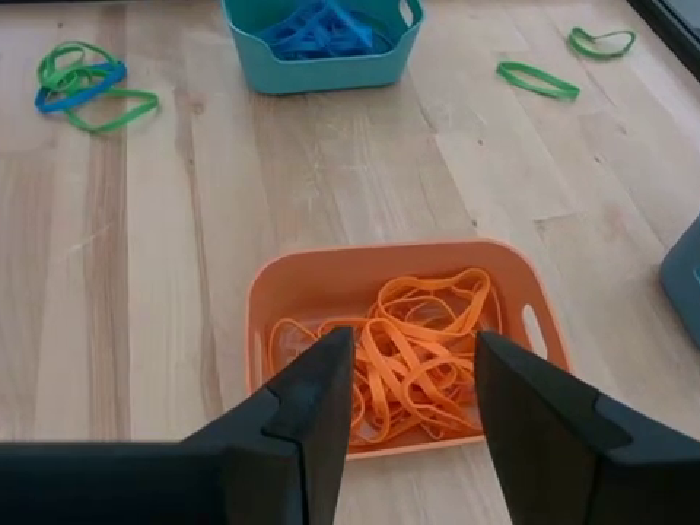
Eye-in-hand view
1. Looking at the frame, which way is the orange basket seen at (318, 285) from the teal basket seen at (276, 78), up or down?
A: up
B: down
B
2. If we want the gripper closer to the orange basket seen at (318, 285), do we nudge it right or left?
A: left
B: right
A
3. Is the teal basket seen at (276, 78) to the left of the tool center point of the end effector?
A: Yes
B: No
A
